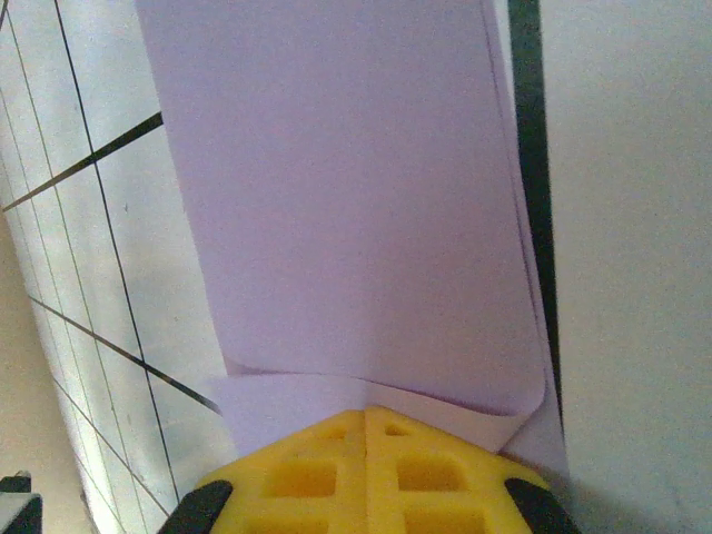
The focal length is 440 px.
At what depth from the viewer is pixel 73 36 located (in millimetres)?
177

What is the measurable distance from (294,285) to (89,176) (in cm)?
16.4

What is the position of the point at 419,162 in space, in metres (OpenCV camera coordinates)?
(0.010, -0.017, 0.070)

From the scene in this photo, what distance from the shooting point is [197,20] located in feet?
0.352

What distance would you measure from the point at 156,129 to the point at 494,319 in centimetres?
12.5

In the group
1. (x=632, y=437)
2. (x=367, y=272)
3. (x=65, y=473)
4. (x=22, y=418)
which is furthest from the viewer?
(x=65, y=473)

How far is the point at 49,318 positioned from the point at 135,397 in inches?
9.81

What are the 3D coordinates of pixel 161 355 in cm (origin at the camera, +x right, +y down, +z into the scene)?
(-8.5, 3.7, 19.1)

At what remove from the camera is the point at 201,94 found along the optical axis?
0.112 metres

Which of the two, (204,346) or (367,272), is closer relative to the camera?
(367,272)

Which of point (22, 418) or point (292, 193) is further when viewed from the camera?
point (22, 418)

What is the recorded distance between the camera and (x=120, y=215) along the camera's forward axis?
18.8 cm

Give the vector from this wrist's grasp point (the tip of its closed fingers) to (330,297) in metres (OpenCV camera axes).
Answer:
(-0.007, -0.029, 0.001)

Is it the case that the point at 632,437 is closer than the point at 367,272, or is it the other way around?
the point at 632,437

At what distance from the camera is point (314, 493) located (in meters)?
0.073

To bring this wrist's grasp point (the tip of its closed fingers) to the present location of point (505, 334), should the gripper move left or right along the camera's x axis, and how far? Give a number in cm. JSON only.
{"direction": "right", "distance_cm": 2.1}

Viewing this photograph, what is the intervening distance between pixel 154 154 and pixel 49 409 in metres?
0.594

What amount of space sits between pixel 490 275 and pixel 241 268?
0.238 ft

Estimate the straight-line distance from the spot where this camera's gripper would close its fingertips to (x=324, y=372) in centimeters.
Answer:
1.7

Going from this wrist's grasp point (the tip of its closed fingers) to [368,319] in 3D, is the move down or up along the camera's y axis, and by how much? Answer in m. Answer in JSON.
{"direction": "up", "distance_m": 0.025}

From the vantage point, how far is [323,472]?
0.071m

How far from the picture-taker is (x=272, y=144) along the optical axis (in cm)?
9.6

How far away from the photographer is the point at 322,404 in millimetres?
104

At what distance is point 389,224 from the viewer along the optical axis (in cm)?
7.7

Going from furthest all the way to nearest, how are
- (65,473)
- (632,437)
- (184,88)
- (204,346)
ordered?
(65,473), (204,346), (184,88), (632,437)

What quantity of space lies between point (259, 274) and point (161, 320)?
0.090 meters

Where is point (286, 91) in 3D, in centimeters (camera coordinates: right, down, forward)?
(-1.4, -3.6, 8.9)
